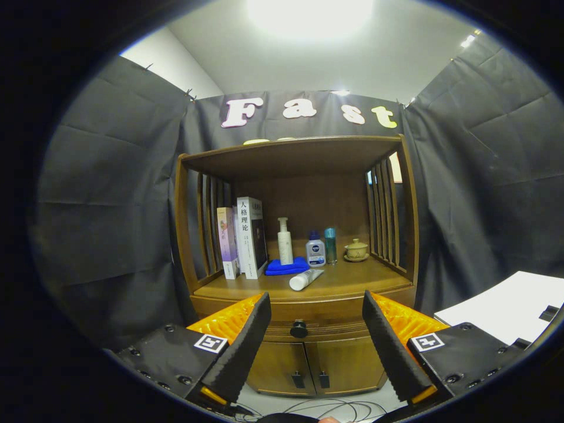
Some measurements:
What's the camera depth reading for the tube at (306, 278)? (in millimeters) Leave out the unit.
420
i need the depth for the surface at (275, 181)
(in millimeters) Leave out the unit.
774
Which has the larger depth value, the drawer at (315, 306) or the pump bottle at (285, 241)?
pump bottle
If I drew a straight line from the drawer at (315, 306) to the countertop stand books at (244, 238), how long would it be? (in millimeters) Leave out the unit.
292
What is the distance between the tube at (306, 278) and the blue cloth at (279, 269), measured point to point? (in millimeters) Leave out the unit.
158
